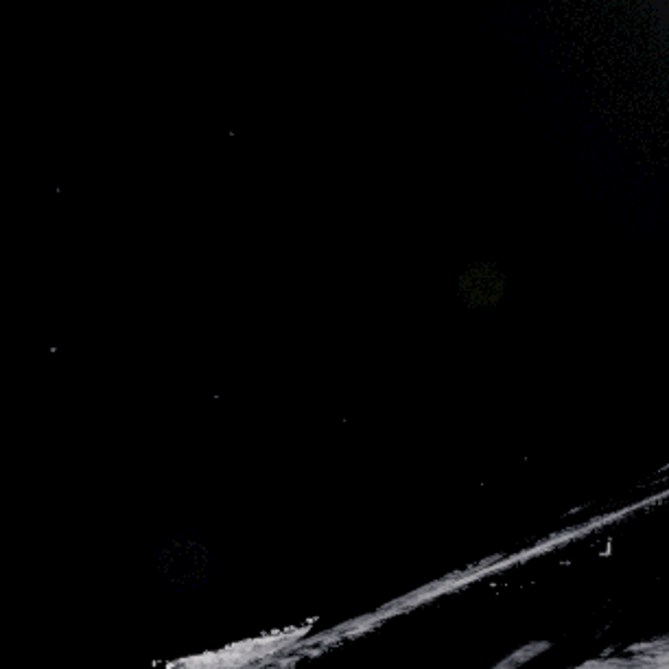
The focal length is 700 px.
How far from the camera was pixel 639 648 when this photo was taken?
1256 centimetres

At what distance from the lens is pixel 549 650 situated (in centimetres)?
1523

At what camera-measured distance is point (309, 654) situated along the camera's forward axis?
26539 millimetres

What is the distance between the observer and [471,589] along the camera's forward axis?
23.7m

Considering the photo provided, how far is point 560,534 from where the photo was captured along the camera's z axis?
33.5 meters

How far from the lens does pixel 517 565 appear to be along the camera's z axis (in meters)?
23.6

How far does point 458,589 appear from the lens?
968 inches

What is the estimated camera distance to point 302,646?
121ft
